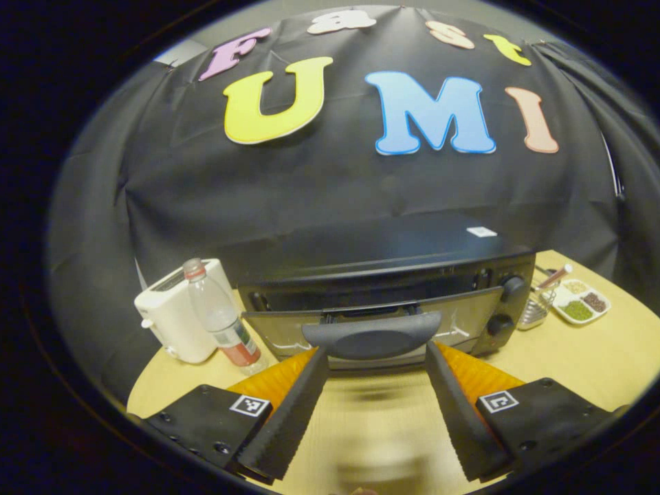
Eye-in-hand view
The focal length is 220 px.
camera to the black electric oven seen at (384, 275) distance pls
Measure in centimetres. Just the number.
19.2
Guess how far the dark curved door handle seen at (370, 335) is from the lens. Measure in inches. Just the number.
5.3
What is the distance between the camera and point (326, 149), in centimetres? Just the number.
52.4
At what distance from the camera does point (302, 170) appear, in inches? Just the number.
21.6
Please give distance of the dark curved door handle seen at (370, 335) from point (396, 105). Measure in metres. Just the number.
0.613
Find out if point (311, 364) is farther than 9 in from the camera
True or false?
false
